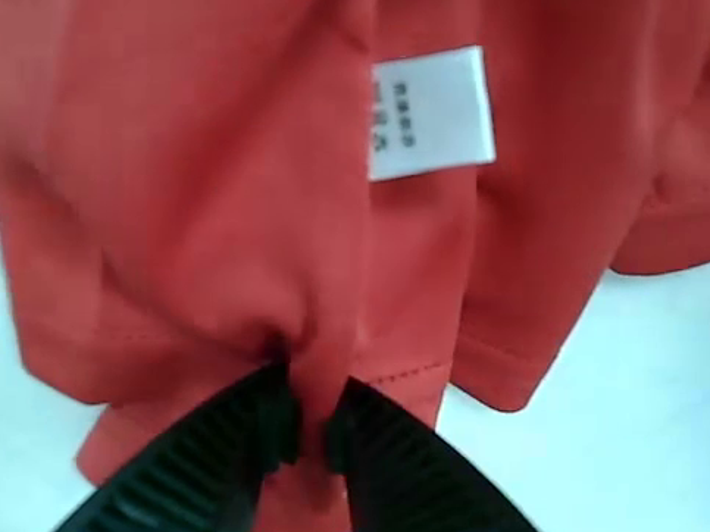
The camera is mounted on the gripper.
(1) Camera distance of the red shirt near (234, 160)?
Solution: 5.1 in
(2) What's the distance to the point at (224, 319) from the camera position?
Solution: 5.3 in
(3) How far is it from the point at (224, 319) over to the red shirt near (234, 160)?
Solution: 1.3 in
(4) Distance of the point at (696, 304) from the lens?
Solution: 6.4 in
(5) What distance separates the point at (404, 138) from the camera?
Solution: 5.3 in
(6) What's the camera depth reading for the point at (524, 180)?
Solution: 5.5 in
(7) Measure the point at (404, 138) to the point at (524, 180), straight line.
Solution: 1.0 in
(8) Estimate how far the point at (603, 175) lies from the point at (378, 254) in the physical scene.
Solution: 1.9 in
